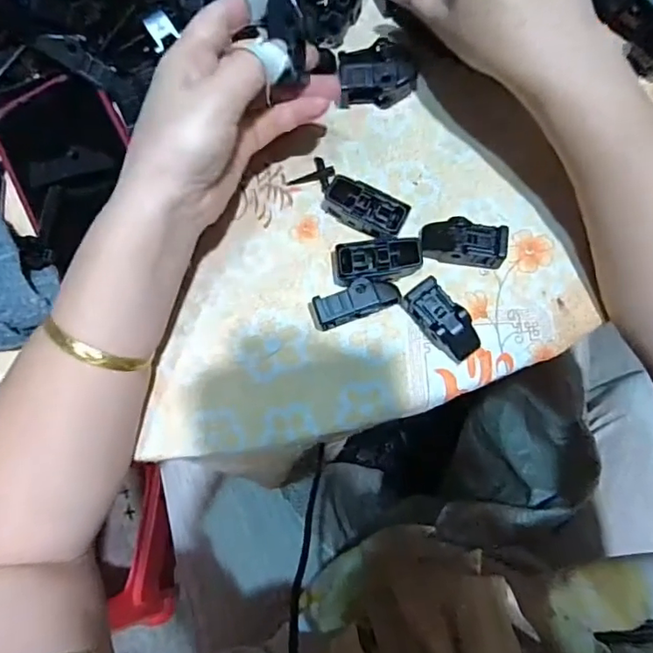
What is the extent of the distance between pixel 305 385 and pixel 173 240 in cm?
11.2

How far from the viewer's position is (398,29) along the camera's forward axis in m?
0.370

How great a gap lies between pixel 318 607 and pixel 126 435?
20.8 cm

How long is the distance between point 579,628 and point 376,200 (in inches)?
10.04

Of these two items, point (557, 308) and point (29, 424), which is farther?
point (557, 308)

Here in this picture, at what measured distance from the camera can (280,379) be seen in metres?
0.325

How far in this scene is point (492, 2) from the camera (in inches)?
10.56

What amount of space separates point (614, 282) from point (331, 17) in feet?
0.780

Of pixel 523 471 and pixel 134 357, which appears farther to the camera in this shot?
pixel 523 471

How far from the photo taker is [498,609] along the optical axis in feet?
0.975

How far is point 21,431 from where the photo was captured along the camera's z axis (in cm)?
27.6

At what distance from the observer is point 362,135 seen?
1.163 feet

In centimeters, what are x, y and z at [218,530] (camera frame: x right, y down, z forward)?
(-10.5, 19.7, 53.5)

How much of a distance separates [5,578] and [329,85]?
0.979ft

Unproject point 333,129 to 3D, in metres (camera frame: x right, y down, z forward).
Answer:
(0.004, -0.127, 0.356)

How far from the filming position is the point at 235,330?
331 millimetres

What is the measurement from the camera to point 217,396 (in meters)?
0.322

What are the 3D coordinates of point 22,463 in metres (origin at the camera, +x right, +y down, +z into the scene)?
(-0.152, 0.068, 0.276)

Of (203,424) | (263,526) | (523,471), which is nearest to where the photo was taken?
(203,424)

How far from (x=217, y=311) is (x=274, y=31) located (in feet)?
0.510

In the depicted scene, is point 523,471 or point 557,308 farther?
point 523,471

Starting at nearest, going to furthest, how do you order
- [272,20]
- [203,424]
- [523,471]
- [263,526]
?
1. [272,20]
2. [203,424]
3. [263,526]
4. [523,471]

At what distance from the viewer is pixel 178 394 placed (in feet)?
1.063
